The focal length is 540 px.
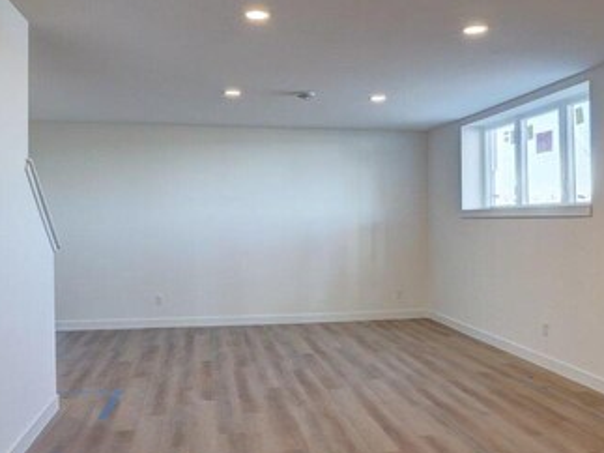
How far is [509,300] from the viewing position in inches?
201

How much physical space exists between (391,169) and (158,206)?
2919 mm

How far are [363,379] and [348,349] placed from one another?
100 centimetres

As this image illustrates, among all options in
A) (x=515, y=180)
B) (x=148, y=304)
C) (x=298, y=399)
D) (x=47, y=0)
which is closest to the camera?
(x=47, y=0)

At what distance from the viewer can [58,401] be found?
3647 millimetres

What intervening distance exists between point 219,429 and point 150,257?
11.2 feet

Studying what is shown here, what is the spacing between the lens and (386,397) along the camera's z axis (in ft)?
12.6

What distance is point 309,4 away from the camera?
2768 millimetres

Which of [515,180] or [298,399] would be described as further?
[515,180]

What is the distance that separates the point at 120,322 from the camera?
627cm

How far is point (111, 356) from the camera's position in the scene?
16.5ft

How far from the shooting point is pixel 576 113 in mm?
4436

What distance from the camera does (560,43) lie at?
3431mm

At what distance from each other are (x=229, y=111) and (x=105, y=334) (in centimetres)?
283

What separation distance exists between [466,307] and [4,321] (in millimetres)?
4689

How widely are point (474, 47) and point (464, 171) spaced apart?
2600 millimetres

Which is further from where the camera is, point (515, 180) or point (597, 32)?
point (515, 180)

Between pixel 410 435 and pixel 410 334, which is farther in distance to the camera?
pixel 410 334

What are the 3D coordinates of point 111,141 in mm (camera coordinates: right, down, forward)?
(-2211, -985, 6195)

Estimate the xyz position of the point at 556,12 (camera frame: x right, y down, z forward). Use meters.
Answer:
(1.36, -1.14, 2.90)

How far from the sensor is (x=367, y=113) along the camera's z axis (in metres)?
5.66

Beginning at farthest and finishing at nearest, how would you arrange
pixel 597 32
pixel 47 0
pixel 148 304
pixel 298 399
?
pixel 148 304 → pixel 298 399 → pixel 597 32 → pixel 47 0

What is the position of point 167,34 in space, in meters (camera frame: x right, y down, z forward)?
(-0.81, -1.14, 3.20)
